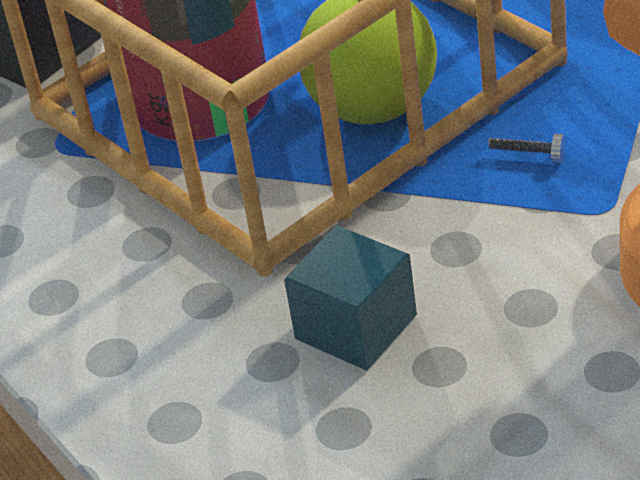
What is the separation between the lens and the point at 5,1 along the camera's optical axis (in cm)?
92.6

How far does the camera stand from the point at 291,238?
869 millimetres

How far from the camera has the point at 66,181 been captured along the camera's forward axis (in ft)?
3.08

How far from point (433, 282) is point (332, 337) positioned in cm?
6.4

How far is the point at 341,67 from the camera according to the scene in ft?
2.96

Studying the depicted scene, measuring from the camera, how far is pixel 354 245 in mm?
821

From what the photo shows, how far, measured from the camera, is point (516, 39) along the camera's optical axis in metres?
0.97

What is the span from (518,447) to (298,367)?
10.9cm

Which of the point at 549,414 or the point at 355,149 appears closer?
the point at 549,414

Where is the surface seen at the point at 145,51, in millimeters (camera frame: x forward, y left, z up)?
(831, 78, 84)

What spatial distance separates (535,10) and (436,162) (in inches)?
5.16

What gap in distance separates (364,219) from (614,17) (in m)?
0.19

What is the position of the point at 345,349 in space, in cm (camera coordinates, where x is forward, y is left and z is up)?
(81.7, -1.1, -4.8)

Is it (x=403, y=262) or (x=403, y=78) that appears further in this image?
(x=403, y=78)

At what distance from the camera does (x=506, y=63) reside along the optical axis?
38.03 inches

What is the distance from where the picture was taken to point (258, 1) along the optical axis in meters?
1.03

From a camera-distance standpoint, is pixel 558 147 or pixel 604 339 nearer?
pixel 604 339
